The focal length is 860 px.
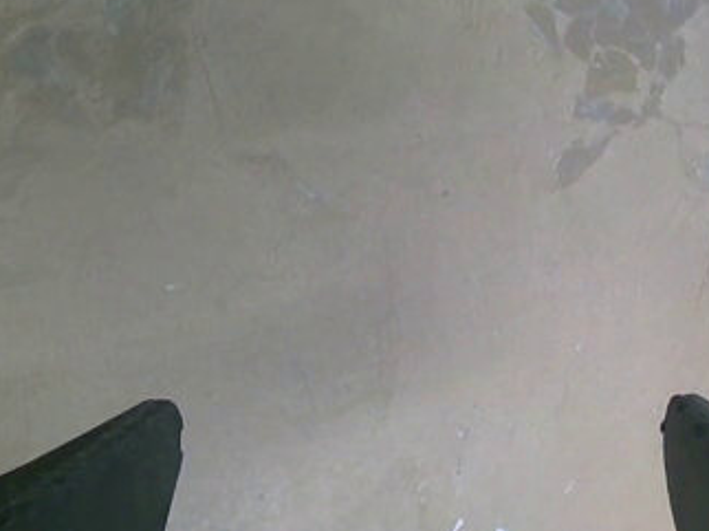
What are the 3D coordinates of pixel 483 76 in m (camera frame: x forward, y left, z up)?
(0.315, -0.048, 0.070)

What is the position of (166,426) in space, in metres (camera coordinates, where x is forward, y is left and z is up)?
(0.149, 0.031, -0.027)

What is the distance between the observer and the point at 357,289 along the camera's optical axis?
29.8 cm

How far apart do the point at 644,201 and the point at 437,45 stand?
11.9 cm

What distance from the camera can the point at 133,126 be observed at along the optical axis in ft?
0.86

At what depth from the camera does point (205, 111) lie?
0.27m

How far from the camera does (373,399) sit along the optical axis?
0.998 feet

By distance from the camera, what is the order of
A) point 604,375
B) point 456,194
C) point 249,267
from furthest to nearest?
point 604,375 > point 456,194 > point 249,267

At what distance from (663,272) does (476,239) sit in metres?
0.10

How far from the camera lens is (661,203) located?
0.36 meters

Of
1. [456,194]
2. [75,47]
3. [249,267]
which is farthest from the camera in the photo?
[456,194]

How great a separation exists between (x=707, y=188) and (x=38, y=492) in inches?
13.33

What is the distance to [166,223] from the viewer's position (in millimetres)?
269

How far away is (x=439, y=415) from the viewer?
317 millimetres

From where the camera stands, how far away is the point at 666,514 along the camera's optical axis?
376 mm

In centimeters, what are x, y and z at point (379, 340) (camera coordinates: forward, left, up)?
(30.4, -0.9, -2.6)

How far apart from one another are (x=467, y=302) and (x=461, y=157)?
0.177 feet

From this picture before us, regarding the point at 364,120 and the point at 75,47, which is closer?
the point at 75,47

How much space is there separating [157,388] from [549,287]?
0.15m

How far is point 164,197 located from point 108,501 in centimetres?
15.6

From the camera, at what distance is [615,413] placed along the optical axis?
14.06 inches

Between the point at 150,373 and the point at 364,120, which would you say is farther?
the point at 364,120

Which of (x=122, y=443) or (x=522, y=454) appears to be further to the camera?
(x=522, y=454)
